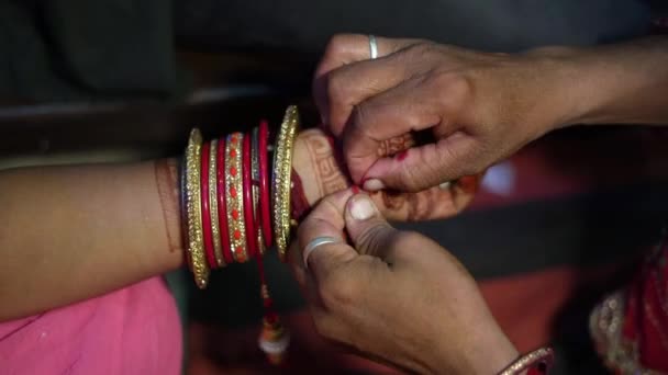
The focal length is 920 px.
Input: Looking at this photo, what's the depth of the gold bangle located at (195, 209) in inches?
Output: 15.8in.
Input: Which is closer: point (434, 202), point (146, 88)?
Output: Point (434, 202).
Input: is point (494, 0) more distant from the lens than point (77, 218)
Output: Yes.
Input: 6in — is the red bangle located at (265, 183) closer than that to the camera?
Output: No.
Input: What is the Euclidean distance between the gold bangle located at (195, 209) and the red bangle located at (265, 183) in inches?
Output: 1.3in.
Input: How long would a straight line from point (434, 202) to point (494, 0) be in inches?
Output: 6.2in.
